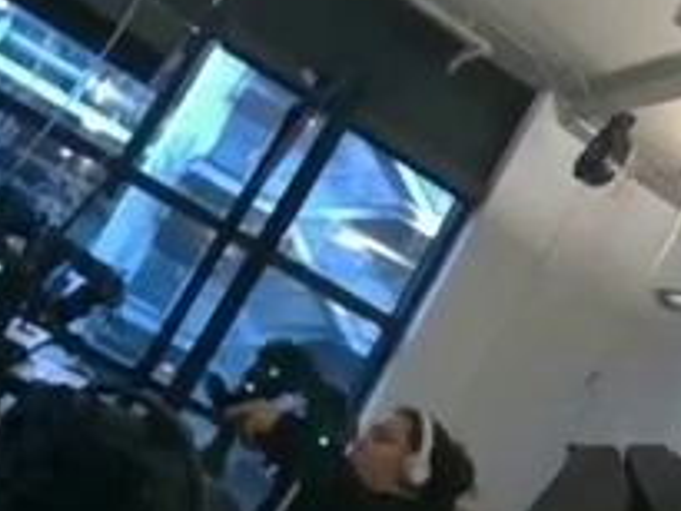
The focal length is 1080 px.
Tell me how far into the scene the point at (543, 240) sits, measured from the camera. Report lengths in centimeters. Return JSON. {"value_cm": 457}
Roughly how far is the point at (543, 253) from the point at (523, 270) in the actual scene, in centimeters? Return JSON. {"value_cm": 12}
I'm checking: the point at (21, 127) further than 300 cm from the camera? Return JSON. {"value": true}
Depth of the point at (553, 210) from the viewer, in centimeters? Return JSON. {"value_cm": 460}
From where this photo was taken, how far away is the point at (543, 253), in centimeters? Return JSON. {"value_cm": 456}
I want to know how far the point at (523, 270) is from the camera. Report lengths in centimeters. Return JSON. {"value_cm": 453}
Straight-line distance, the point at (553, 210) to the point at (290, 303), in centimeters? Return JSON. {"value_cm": 118}
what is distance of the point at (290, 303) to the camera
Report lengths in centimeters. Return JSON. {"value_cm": 460}
